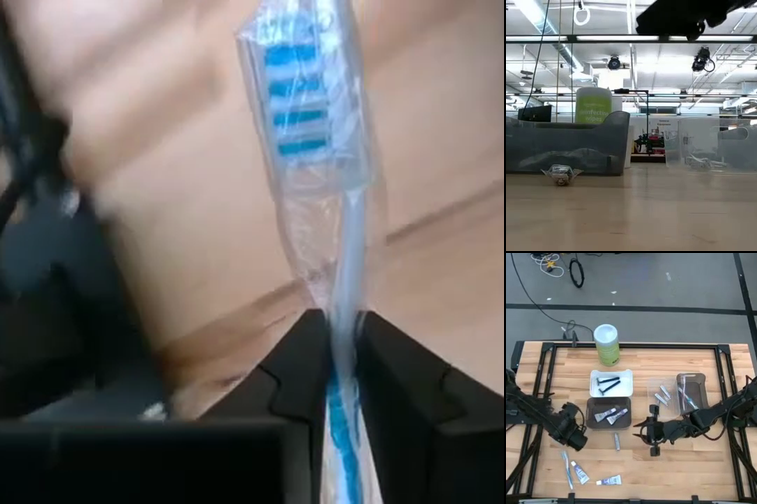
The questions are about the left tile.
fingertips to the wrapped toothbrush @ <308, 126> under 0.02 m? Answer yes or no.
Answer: no
